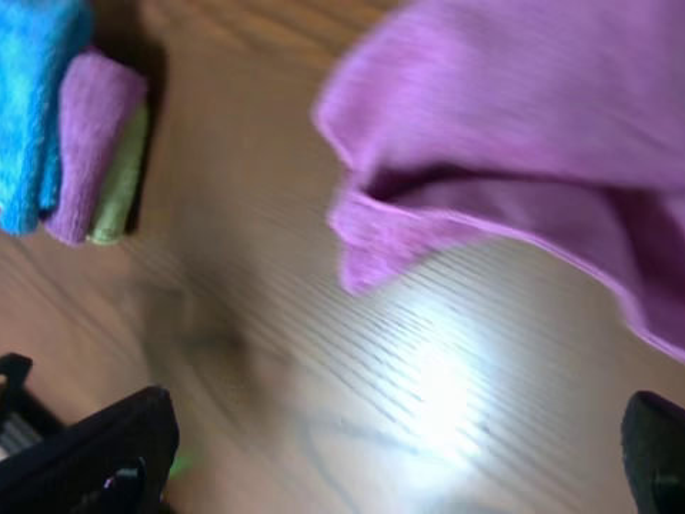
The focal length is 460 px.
To approach the green cloth near [120, 184], should a gripper at the image's centre head right or left in the picture? -> left
Would turning the camera right reduce the error in centring the purple cloth near [602, 129]? -> yes
